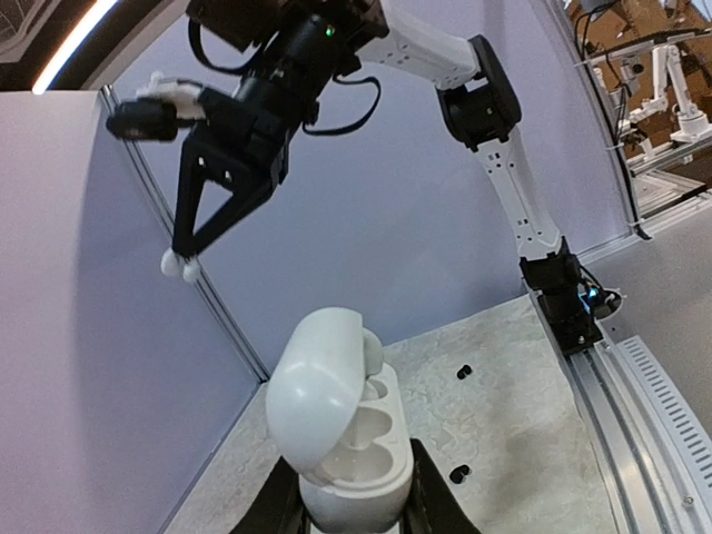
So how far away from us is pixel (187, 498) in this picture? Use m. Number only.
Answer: 0.594
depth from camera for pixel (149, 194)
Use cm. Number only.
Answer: 89.7
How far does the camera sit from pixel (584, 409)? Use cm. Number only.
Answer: 39.2
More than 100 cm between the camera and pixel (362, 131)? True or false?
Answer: False
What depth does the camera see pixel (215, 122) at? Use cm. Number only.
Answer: 21.4
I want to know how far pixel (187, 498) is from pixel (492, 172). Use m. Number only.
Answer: 0.788
